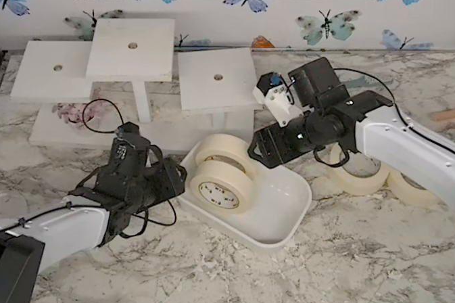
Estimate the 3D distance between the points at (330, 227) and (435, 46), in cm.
58.7
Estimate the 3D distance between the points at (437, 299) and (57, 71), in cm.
79.9
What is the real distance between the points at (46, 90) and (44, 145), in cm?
16.1
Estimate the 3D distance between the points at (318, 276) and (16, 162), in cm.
63.4
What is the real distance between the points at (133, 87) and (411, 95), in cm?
62.8
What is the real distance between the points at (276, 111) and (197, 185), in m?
0.21
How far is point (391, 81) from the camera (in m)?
1.18
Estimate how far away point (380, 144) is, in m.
0.63
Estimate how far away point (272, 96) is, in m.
0.85
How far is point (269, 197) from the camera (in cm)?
98.4
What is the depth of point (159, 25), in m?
0.96
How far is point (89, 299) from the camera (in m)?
0.87
